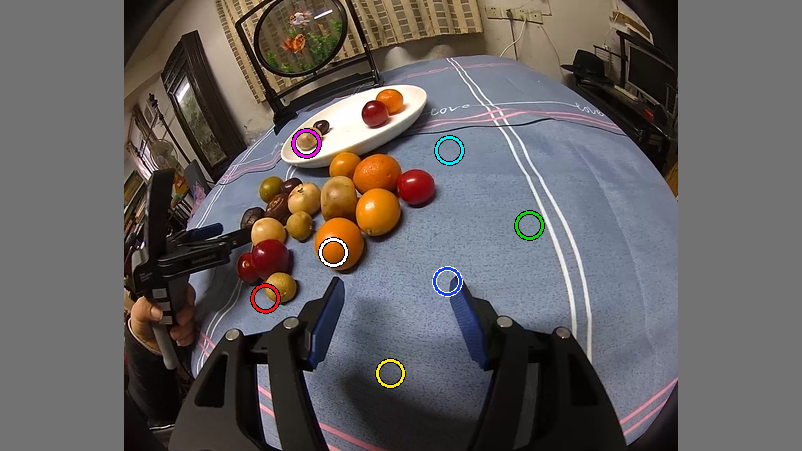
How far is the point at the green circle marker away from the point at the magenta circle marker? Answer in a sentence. The distance of the point at the green circle marker from the point at the magenta circle marker is about 34.1 centimetres.
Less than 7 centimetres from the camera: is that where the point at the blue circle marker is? no
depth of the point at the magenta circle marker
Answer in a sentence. The distance from the camera to the point at the magenta circle marker is 31.6 centimetres.
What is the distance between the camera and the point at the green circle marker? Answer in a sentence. Looking through the camera, the point at the green circle marker is about 13.8 centimetres away.
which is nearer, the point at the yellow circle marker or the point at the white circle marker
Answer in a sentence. Checking the point at the yellow circle marker against the point at the white circle marker, the one with less depth is the point at the yellow circle marker.
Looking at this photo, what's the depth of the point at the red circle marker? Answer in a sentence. From where the picture was taken, the point at the red circle marker is about 16.3 centimetres away.
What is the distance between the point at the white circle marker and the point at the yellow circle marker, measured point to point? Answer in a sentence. The point at the yellow circle marker lies at a distance from the point at the white circle marker of about 8.8 centimetres.
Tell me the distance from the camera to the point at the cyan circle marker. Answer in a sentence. Relative to the camera, the point at the cyan circle marker sits at a depth of 21.8 centimetres.
